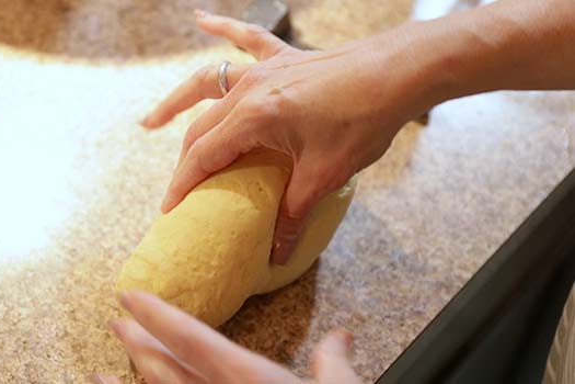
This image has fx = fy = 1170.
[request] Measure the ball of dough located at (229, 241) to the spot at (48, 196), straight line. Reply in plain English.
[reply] Measured point to point, the ball of dough located at (229, 241) and the spot at (48, 196) are 0.177m apart.
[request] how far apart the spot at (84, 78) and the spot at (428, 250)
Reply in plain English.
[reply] The distance of the spot at (84, 78) from the spot at (428, 250) is about 0.302m.
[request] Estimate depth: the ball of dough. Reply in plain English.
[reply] Measured from the camera, the ball of dough is 0.745m away.
